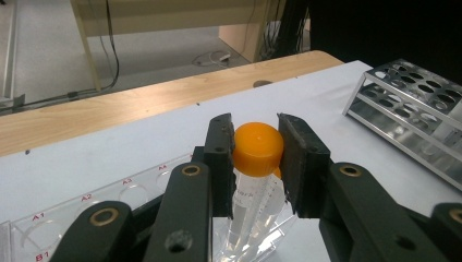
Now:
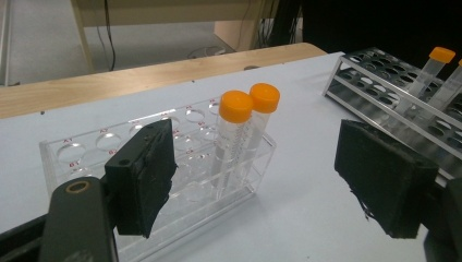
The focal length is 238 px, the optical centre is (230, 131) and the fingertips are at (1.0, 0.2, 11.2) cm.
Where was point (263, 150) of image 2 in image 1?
[286, 215]
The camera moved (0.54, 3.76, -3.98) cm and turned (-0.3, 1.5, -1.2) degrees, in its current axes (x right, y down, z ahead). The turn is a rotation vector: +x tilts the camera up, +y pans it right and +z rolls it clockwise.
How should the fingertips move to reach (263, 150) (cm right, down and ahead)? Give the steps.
In image 1: (286, 215)
Lens distortion: small
Corrected for the turn = (286, 215) rotated by (0.3, -1.5, 1.2) degrees = (278, 214)
Disparity in y = 214 − 150 = 64 px
Pixels from centre = 214 − 131 = 83 px
Depth = (focal length × move down − pixels from centre × move ahead) / disparity = (238 × 3.76 − 83 × (-3.98)) / 64 = (894.88 − (-330.34)) / 64 = 1225.22 / 64 = 19.1 cm
Right of the camera = (x − centre x) × depth / focal length = (263 − 230) × 19.1 / 238 = 2.6 cm
Down from the camera = (y − centre y) × depth / focal length = (150 − 131) × 19.1 / 238 = 1.5 cm
Offset = (right, down, depth) − fingertips = (2.6, 1.5, 19.1) − (1.0, 0.2, 11.2) = (1.6, 1.3, 7.9) cm
Would the fingertips close on that exact spot? no
